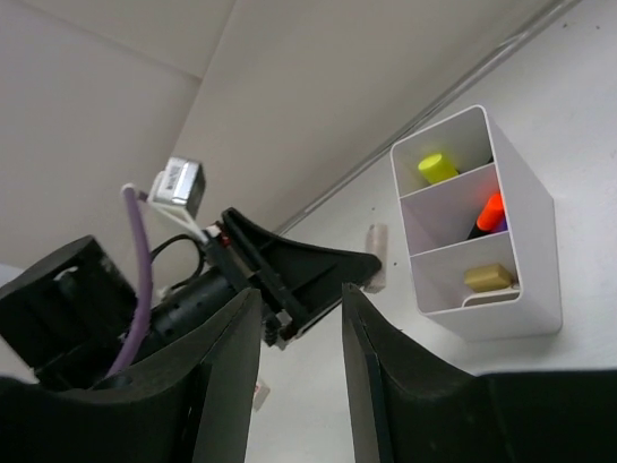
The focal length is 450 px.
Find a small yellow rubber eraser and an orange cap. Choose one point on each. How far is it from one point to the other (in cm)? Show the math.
Small yellow rubber eraser: pixel (491, 276), depth ≈ 37.1 cm
Orange cap: pixel (491, 216), depth ≈ 36.7 cm
Offset across the image ≈ 5.0 cm
Depth offset = 37.1 - 36.7 = 0.4 cm
Total distance = √(offset across the image² + depth offset²) = √(5.0² + 0.4²) = 5.0 cm
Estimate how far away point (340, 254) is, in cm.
33.0
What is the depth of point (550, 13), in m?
0.55
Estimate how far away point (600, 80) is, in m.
0.45
